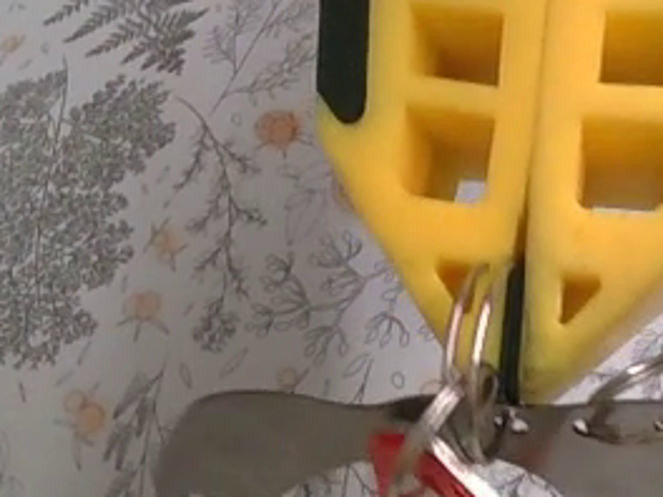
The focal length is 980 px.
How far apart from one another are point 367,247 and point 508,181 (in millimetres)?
277

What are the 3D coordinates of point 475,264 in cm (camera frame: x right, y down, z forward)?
(1.6, 0.2, 10.8)

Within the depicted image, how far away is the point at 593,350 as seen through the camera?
0.11 m

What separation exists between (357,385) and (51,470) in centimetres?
11.6

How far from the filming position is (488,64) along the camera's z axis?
0.11 metres

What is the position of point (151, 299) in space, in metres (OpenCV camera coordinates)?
(-0.069, 0.020, 0.401)

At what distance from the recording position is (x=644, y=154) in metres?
0.11

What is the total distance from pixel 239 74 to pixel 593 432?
0.36m

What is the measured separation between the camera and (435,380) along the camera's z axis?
346 millimetres

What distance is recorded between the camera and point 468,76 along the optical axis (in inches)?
4.65

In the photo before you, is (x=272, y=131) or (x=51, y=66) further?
(x=51, y=66)

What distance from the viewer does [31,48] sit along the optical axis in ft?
1.64

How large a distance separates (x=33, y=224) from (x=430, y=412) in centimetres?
35.8

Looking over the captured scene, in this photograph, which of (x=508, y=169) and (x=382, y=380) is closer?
(x=508, y=169)

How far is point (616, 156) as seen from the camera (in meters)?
0.11

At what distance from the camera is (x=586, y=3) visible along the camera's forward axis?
3.90 inches

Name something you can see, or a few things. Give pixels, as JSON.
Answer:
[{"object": "flat metal plate", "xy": [272, 475]}]

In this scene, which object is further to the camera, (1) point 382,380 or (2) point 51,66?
(2) point 51,66
